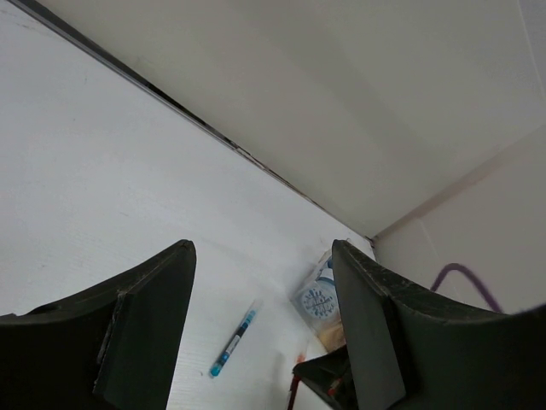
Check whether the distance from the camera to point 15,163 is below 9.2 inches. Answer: no
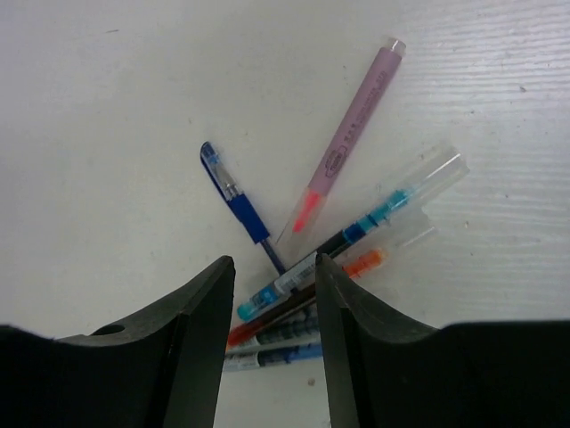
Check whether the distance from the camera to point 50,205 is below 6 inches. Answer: no
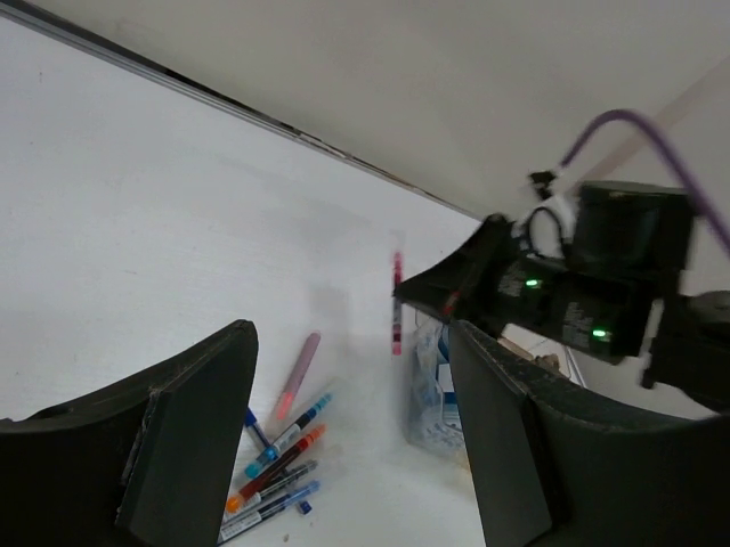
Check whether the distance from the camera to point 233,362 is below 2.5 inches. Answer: no
